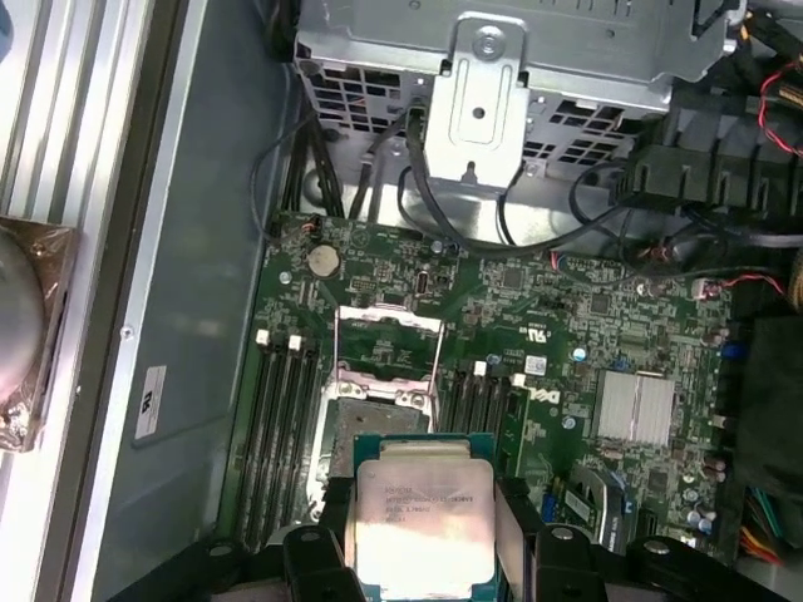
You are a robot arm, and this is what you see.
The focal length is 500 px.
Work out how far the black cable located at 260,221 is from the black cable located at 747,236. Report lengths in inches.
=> 10.5
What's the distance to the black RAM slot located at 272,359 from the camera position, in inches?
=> 12.5
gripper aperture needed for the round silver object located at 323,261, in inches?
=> 0.8
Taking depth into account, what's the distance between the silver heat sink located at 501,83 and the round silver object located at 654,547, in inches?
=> 8.5
